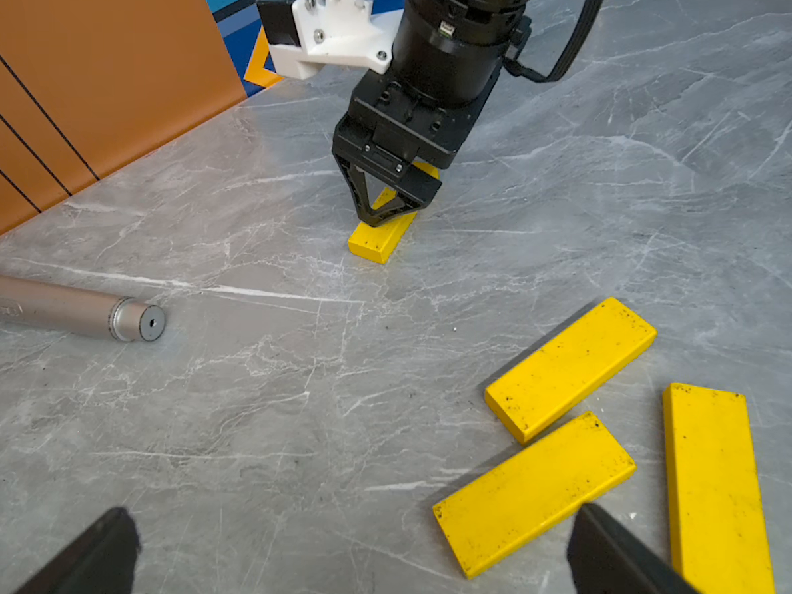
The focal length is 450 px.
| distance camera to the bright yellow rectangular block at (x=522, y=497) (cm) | 20.7 |
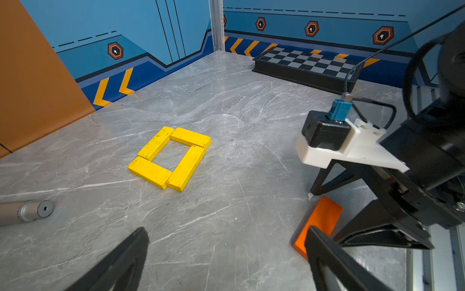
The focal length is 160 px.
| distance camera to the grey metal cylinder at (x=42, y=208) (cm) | 26.0 |
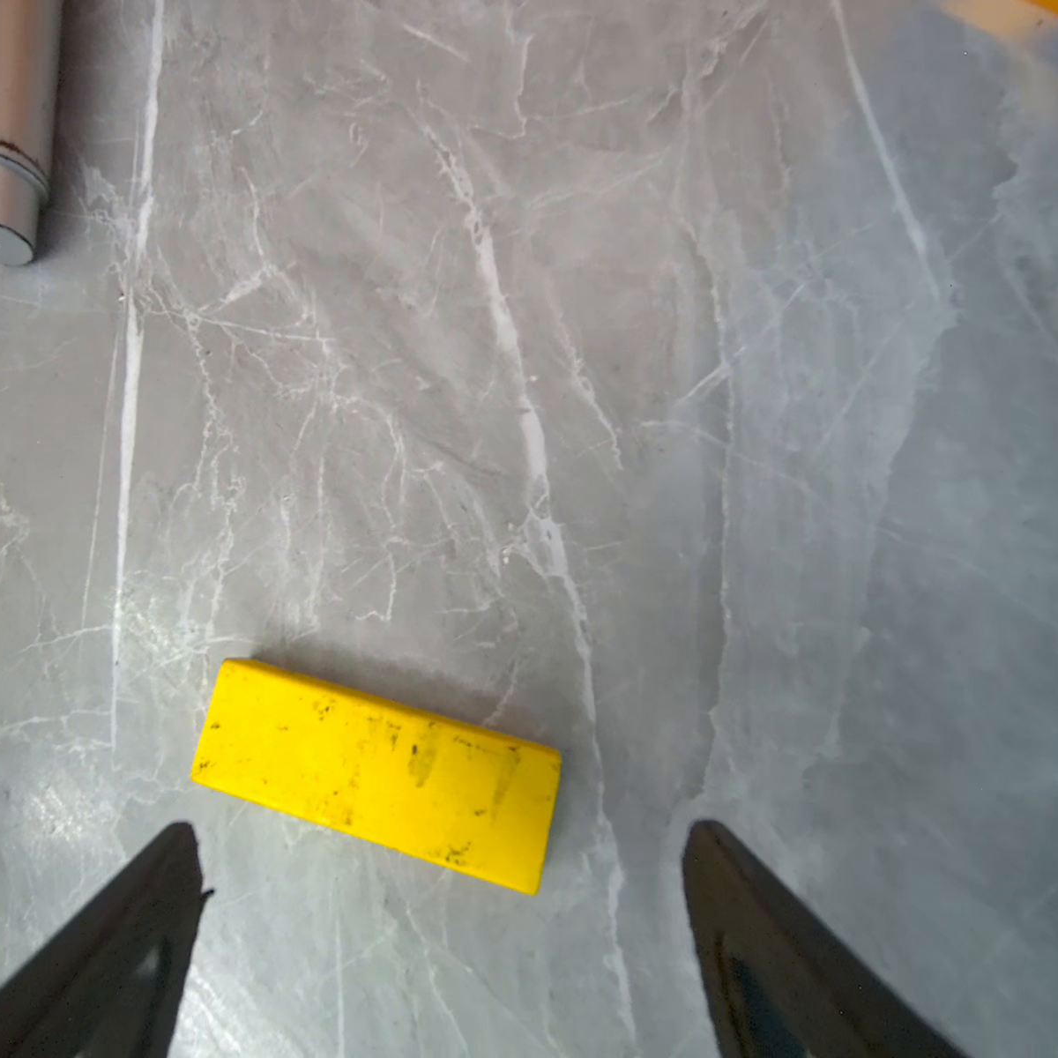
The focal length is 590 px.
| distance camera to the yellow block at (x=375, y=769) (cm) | 14.6 |
